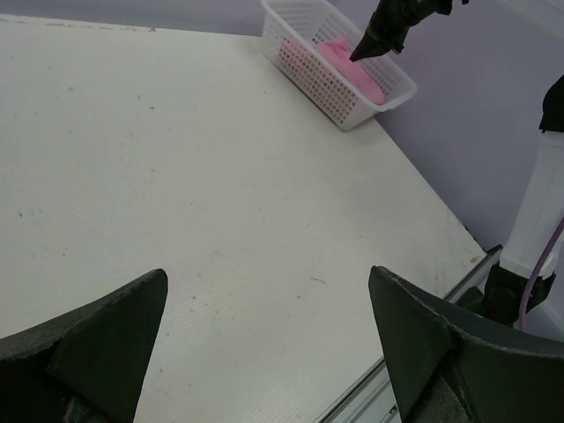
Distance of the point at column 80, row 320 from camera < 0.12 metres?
yes
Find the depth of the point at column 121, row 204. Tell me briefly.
The depth is 0.42 metres.
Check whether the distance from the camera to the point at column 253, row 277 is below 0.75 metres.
yes
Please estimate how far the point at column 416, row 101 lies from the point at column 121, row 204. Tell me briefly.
Somewhere around 0.71 metres.
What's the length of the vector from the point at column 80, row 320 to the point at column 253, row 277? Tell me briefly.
I get 0.36 metres.
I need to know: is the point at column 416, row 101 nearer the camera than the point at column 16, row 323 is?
no
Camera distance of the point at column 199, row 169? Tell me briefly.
Depth: 0.51 metres.
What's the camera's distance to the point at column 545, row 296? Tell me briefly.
It's 0.49 metres away.
